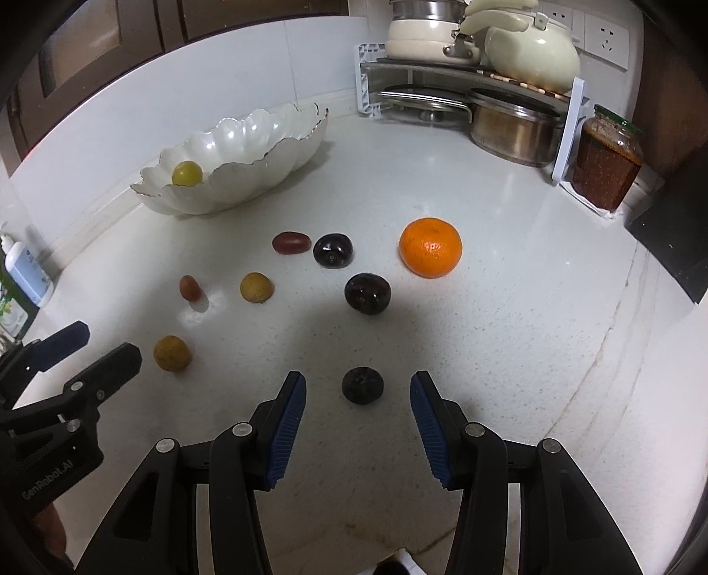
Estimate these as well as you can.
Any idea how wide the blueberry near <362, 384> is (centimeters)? About 2.2 cm
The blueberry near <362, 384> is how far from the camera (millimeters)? About 139 mm
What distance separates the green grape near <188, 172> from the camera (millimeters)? About 292 mm
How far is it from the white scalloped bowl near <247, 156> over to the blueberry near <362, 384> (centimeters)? About 40.1 cm
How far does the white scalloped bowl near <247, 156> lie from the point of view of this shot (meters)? About 0.366 m
